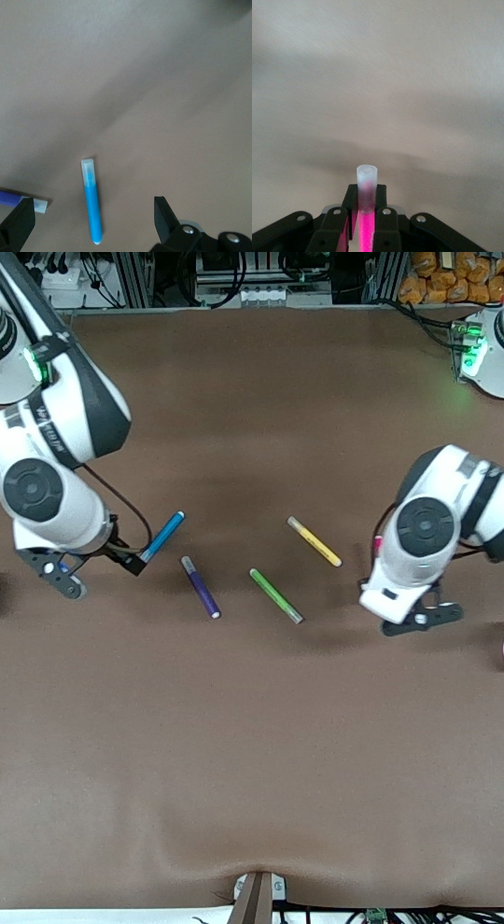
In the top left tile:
TCP correction for the blue marker at (91, 201)	0 in left; 2 in down
forward TCP travel left to the blue marker at (91, 201)	4 in
